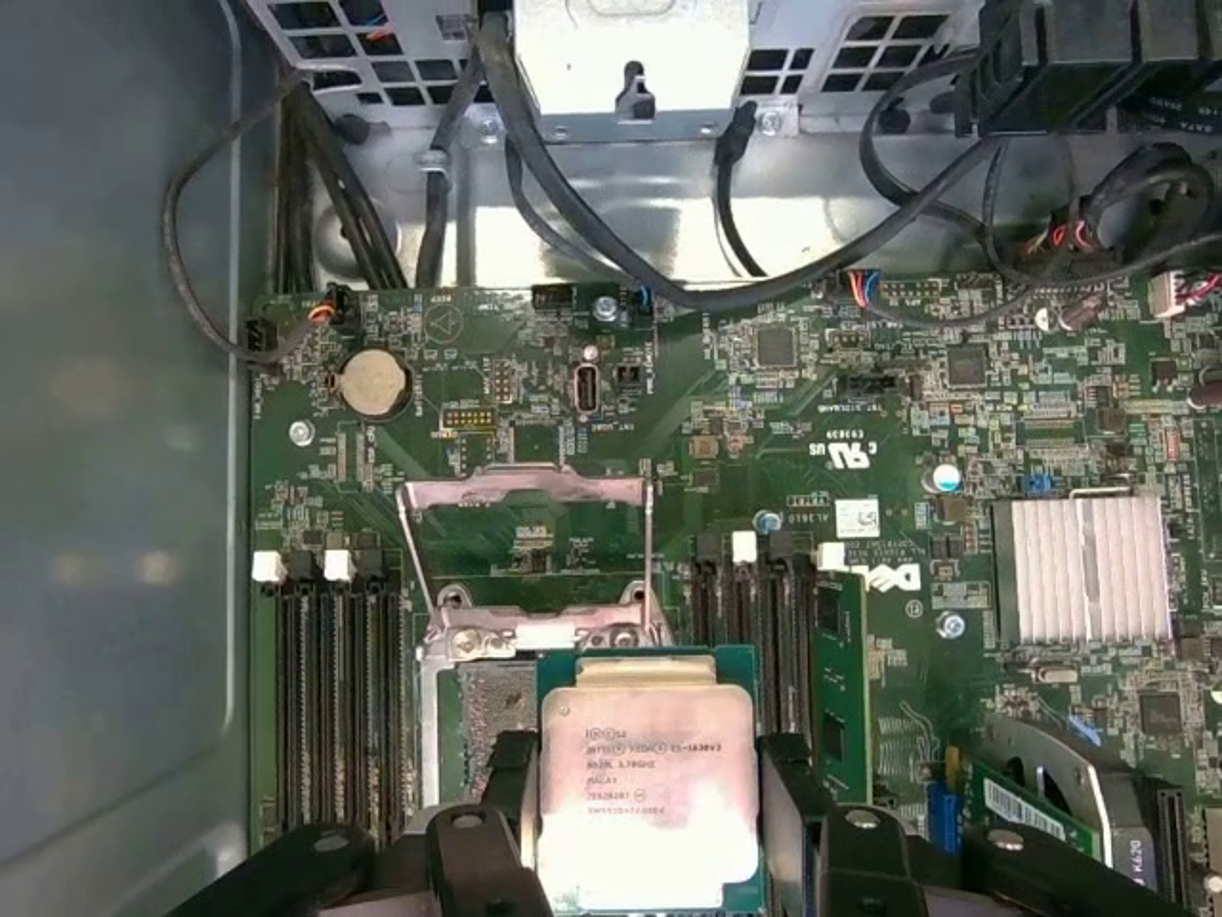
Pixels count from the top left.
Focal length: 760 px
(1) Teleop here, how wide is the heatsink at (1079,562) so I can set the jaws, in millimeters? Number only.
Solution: 48
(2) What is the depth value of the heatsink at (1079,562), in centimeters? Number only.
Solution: 21.7
